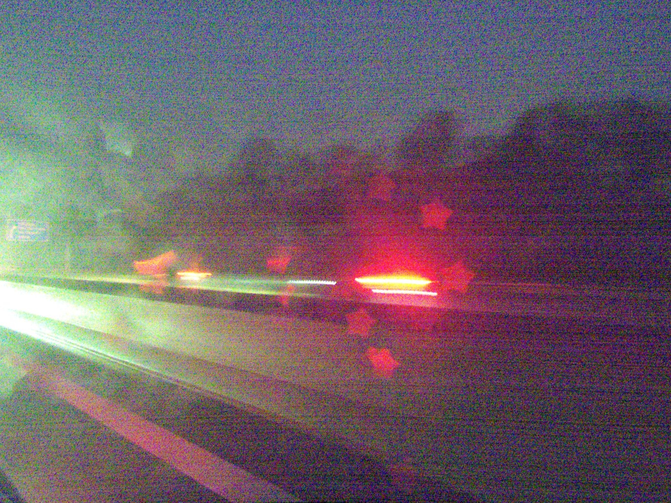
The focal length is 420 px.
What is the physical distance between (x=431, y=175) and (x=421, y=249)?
55.1ft

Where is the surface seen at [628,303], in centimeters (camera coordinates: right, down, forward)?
(1440, 247, 2156)

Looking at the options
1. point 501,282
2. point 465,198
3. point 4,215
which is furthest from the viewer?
point 4,215

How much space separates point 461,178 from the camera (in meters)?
42.4

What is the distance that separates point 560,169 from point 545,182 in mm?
3928

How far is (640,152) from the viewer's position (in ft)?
101

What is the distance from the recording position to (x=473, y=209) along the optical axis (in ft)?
105

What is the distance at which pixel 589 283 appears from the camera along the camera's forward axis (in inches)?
942

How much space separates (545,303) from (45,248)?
250 ft

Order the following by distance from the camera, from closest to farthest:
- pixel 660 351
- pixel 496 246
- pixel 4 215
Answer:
pixel 660 351, pixel 496 246, pixel 4 215

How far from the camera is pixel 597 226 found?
23593 millimetres

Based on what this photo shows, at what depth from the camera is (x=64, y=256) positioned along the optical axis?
70.1 metres

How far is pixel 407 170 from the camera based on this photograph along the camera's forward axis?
46019mm

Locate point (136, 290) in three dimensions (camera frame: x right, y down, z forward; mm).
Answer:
(-4977, 940, 10152)

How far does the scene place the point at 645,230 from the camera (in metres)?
22.3

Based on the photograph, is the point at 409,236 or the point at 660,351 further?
the point at 409,236

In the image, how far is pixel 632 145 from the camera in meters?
31.6

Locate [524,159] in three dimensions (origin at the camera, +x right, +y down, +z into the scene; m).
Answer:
(16.88, -8.01, 38.75)

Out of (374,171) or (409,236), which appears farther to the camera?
(374,171)

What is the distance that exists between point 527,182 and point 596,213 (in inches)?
628

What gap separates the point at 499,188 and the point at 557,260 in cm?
1345

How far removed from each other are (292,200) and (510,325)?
53257 mm

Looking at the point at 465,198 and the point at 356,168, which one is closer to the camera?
the point at 465,198
